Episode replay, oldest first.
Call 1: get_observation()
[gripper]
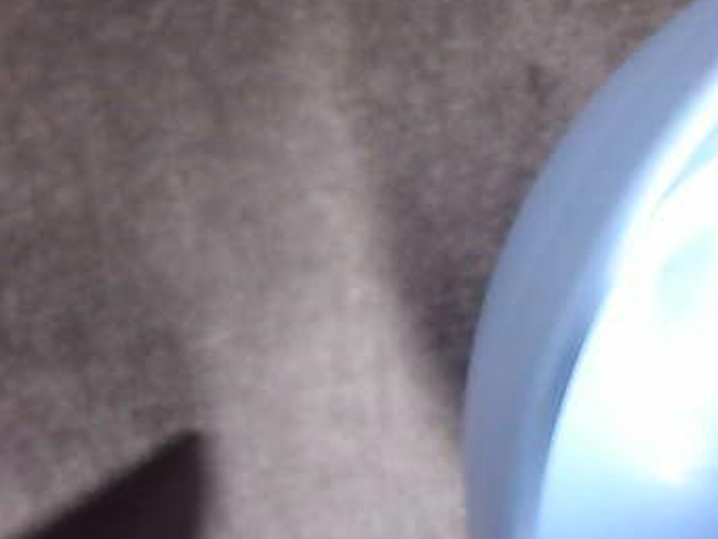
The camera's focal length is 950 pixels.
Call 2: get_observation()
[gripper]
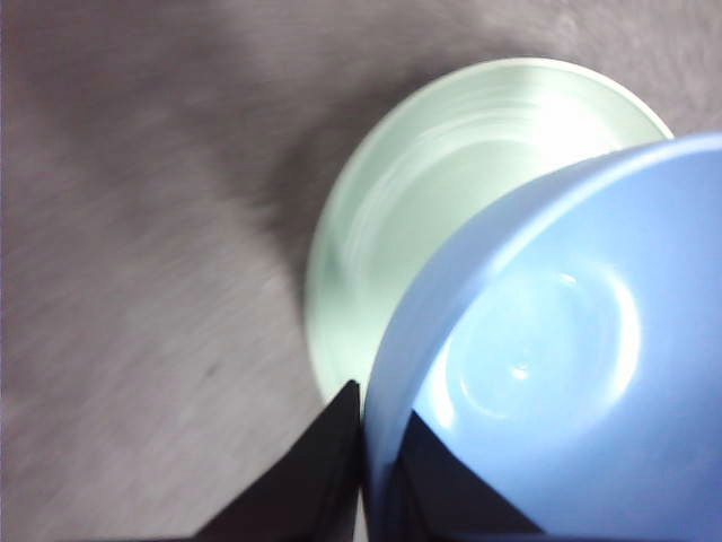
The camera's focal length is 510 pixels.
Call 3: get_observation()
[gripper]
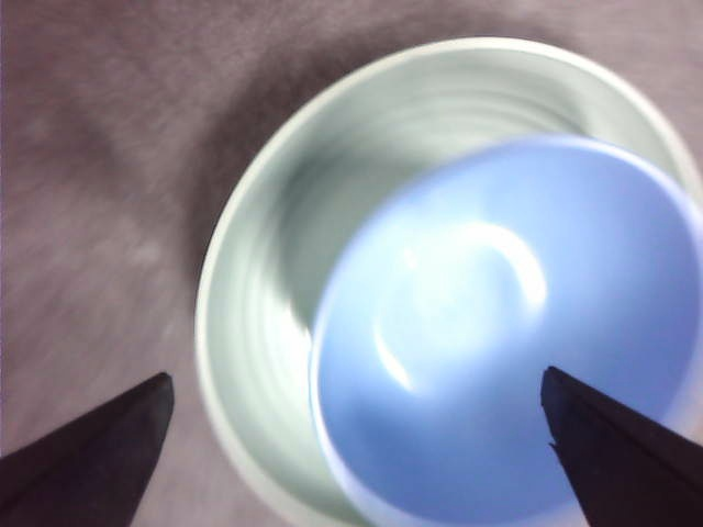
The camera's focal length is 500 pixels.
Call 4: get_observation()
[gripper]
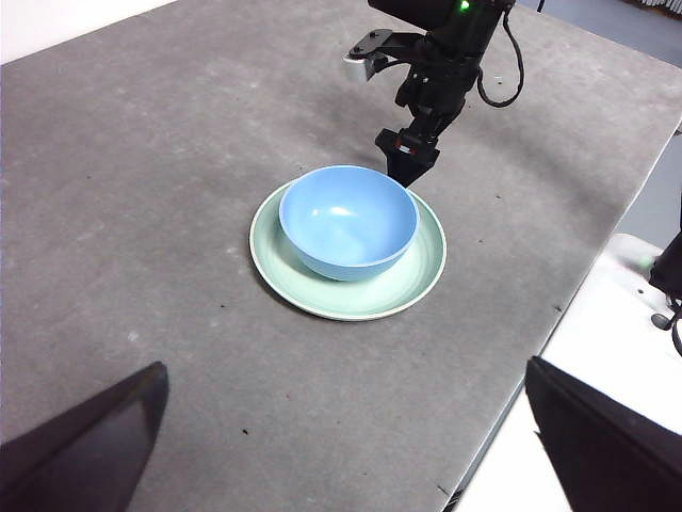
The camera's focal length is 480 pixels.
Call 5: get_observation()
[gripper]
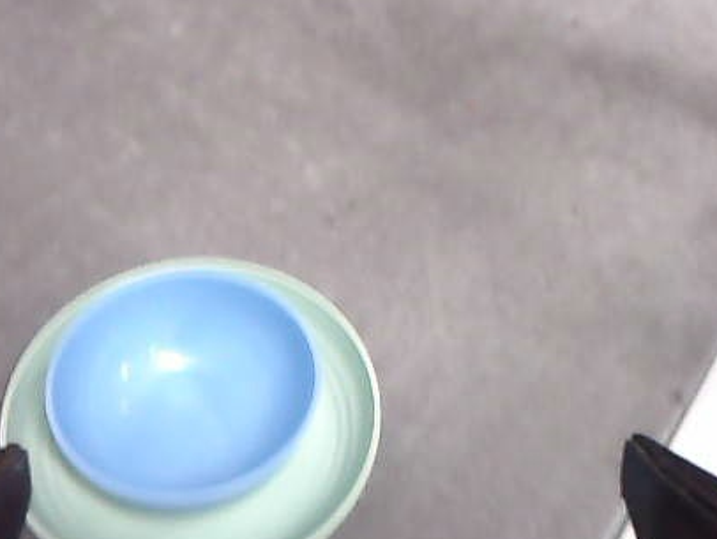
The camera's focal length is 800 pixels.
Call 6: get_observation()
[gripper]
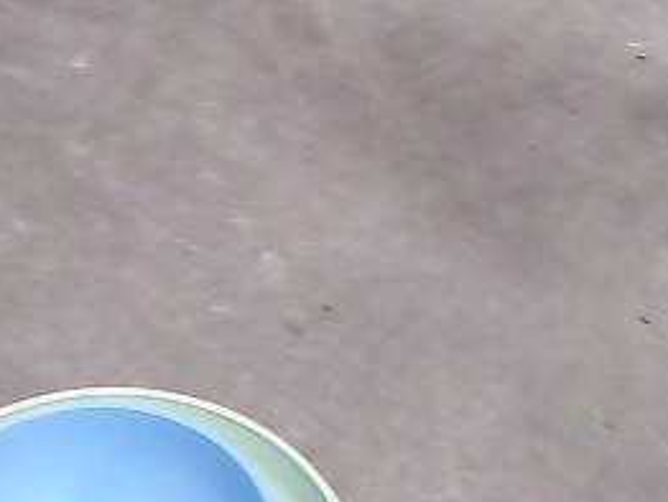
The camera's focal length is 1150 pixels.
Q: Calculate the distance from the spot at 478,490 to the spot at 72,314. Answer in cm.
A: 21.4 centimetres
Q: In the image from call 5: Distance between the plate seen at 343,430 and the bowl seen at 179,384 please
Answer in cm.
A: 9.9 centimetres
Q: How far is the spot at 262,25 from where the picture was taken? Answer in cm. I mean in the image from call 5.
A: 72.5 centimetres
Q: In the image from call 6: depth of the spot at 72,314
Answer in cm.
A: 56.5 centimetres
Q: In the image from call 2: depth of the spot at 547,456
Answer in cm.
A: 16.0 centimetres
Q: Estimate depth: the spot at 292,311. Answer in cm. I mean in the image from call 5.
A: 45.4 centimetres
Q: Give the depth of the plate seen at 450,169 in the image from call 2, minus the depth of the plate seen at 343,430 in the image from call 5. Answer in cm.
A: -20.4 centimetres
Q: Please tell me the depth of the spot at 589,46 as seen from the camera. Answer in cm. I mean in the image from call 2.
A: 26.0 centimetres
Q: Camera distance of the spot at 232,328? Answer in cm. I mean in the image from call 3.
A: 17.8 centimetres
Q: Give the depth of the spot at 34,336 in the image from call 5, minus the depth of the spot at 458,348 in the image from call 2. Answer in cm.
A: 32.4 centimetres
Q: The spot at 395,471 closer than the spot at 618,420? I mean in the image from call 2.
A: yes
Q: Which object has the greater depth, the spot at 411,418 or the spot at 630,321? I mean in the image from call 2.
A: the spot at 630,321
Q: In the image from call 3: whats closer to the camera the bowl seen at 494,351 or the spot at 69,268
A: the spot at 69,268
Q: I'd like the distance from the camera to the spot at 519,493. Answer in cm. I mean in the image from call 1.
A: 8.6 centimetres
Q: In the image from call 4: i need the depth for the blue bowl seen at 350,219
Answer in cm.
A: 52.9 centimetres
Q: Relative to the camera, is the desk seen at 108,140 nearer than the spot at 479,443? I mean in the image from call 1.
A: no
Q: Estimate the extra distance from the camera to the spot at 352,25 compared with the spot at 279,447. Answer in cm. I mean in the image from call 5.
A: 31.8 centimetres
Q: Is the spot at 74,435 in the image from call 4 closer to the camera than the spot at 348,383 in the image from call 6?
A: yes
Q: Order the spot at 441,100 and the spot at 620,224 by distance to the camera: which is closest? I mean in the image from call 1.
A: the spot at 620,224
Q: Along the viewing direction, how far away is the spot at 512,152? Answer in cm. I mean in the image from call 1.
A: 14.1 centimetres
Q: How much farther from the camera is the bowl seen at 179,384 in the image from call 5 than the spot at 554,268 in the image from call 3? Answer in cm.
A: 26.3 centimetres
